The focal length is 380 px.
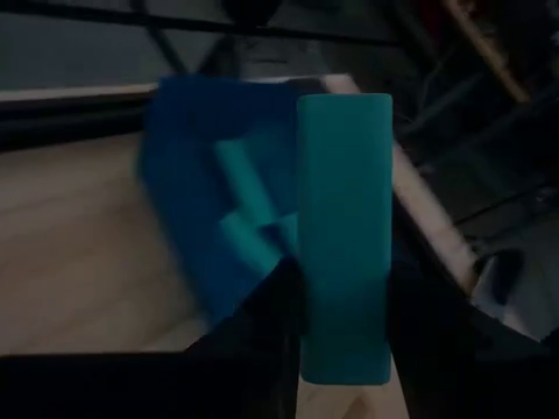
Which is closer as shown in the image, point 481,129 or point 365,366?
point 365,366

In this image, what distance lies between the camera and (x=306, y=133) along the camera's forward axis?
92 mm

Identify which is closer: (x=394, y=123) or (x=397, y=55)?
(x=394, y=123)

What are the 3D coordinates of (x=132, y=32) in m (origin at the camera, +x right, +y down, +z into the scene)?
(-0.589, -0.715, 1.566)

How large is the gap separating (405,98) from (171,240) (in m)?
2.91

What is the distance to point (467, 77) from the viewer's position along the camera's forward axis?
88.57 inches

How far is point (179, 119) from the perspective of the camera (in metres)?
0.23

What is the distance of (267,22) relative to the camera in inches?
84.02

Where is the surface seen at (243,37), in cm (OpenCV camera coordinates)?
(-18.0, -88.7, 197.0)

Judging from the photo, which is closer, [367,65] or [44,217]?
[44,217]

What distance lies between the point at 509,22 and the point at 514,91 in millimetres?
488

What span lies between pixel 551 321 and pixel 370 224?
311.0 centimetres

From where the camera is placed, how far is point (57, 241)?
0.693 ft

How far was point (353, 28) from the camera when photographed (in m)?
2.98

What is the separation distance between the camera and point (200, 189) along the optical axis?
0.21m

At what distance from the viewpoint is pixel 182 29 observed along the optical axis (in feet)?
5.76

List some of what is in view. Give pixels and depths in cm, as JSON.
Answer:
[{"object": "cyan block", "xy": [345, 210], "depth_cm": 9.1}]

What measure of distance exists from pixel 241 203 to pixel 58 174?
4.51 inches
